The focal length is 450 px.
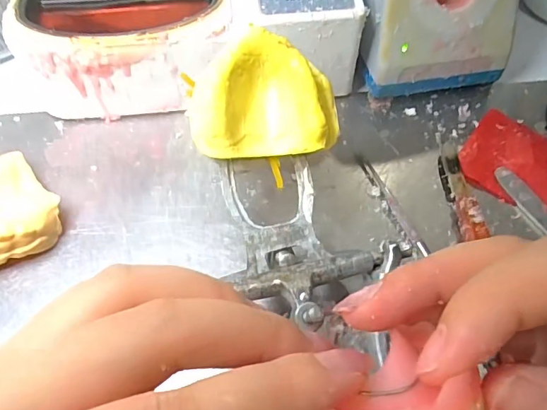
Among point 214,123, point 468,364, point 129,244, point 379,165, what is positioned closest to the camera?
point 468,364

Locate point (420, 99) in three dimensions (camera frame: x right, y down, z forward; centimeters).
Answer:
(9.1, -6.6, 27.9)

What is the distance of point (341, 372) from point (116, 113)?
22.3 centimetres

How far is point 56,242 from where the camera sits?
22.4cm

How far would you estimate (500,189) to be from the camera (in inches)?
9.60

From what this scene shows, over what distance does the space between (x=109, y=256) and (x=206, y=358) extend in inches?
5.70

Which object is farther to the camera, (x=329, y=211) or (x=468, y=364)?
(x=329, y=211)

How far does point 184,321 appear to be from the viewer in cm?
9.4

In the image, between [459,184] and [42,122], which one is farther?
[42,122]

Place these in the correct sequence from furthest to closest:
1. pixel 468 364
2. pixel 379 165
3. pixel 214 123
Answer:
pixel 379 165 → pixel 214 123 → pixel 468 364

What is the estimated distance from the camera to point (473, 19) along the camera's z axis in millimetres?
250

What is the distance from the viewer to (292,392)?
86mm

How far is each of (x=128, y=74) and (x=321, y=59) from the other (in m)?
0.106

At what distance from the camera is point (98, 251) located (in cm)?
22.3

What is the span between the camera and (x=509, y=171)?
24.7 cm

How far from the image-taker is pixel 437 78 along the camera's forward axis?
0.268 metres

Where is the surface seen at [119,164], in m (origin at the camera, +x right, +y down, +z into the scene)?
(-0.086, -0.023, 0.253)

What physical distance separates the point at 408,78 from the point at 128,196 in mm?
172

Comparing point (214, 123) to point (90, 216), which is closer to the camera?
point (214, 123)

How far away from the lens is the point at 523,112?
0.274 metres

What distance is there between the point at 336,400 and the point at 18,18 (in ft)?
0.812

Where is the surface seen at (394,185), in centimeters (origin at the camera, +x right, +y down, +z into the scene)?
(6.5, -1.1, 24.3)

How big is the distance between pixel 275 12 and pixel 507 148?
151 mm
